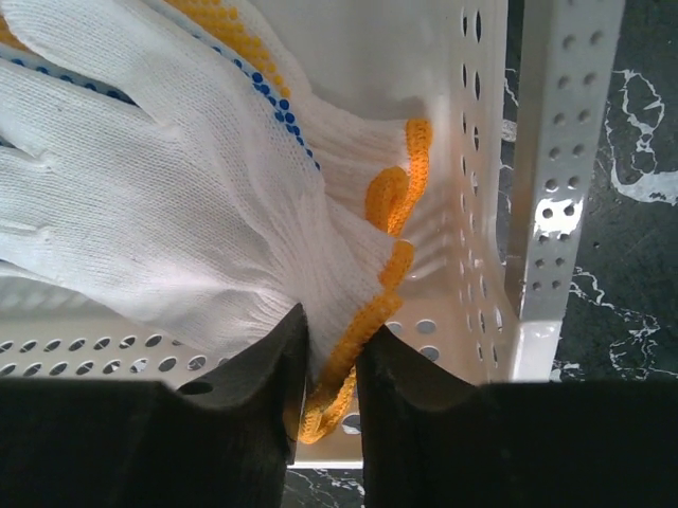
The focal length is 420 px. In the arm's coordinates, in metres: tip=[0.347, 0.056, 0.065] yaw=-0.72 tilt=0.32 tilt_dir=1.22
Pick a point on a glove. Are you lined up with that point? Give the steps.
Glove: at (180, 209)
Spot straight below the gripper: (332, 313)
Gap right in the picture ≈ -0.055 m
Gap up in the picture ≈ 0.033 m
Picture right, in the arm's axes = (cos(yaw), sin(yaw)) = (cos(-0.72), sin(-0.72)) = (0.752, -0.659)
Picture up, in the arm's axes = (-sin(yaw), cos(yaw)) = (0.659, 0.752)
Move = gap right * picture right + gap up * picture up = -0.055 * (0.752, -0.659) + 0.033 * (0.659, 0.752) = (-0.020, 0.061) m
Target = tip + move = (0.347, 0.056) + (-0.020, 0.061) = (0.327, 0.117) m
Length of the move = sqrt((-0.020)^2 + 0.061^2) = 0.064 m
Lined up (within 0.02 m)? 0.064 >= 0.02, so no
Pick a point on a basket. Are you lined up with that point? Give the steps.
Basket: at (382, 58)
Spot straight below the gripper: (332, 313)
Gap right in the picture ≈ 0.012 m
Gap up in the picture ≈ 0.079 m
Picture right, in the arm's axes = (cos(yaw), sin(yaw)) = (cos(-0.72), sin(-0.72)) = (0.752, -0.659)
Picture up, in the arm's axes = (-sin(yaw), cos(yaw)) = (0.659, 0.752)
Move = gap right * picture right + gap up * picture up = 0.012 * (0.752, -0.659) + 0.079 * (0.659, 0.752) = (0.061, 0.052) m
Target = tip + move = (0.347, 0.056) + (0.061, 0.052) = (0.408, 0.108) m
Length of the move = sqrt(0.061^2 + 0.052^2) = 0.080 m
Lined up (within 0.02 m)? 0.080 >= 0.02, so no
